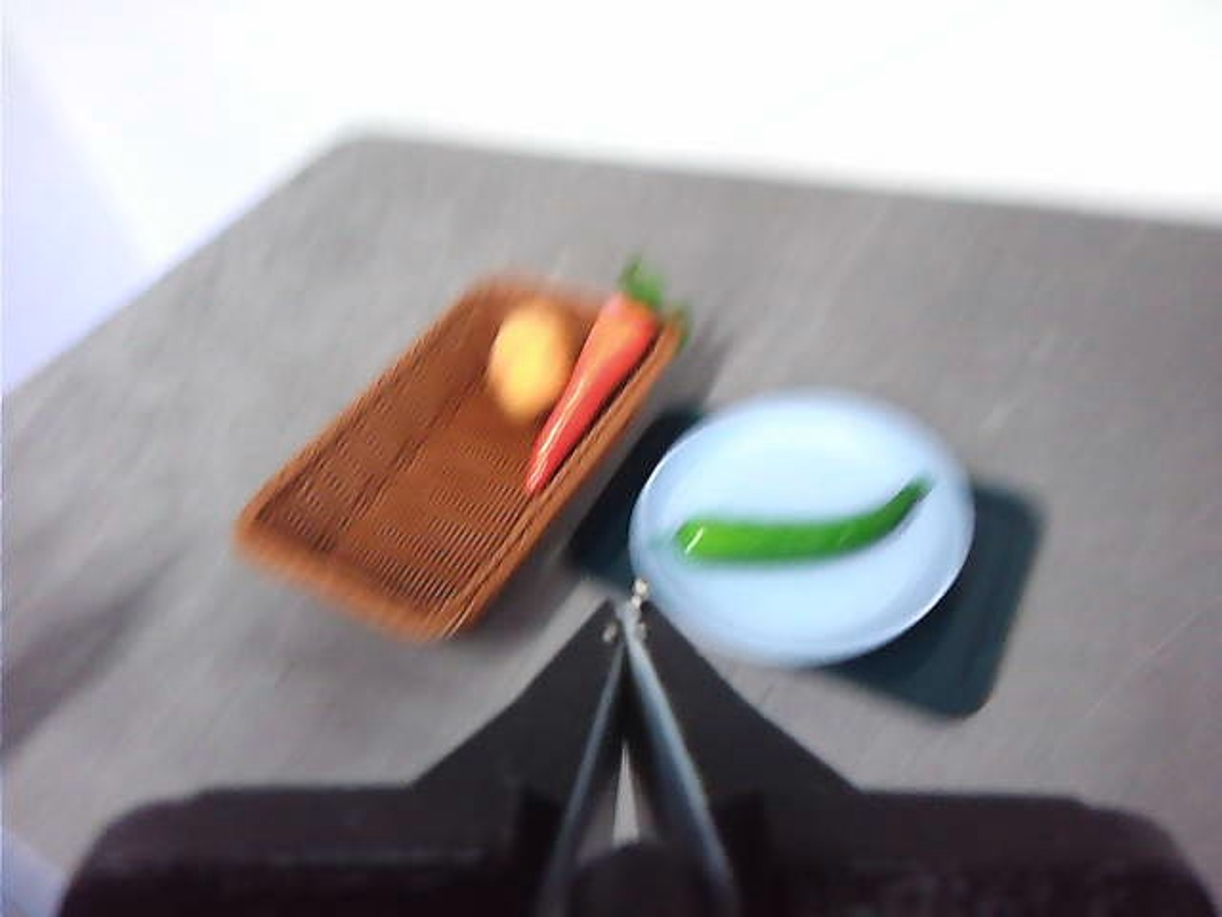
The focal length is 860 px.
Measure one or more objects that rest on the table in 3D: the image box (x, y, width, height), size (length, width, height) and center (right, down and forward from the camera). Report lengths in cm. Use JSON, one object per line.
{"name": "brown wicker basket", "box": [235, 279, 445, 361], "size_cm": [27.9, 18.6, 6.7], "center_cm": [-8.5, 0.2, 59.1]}

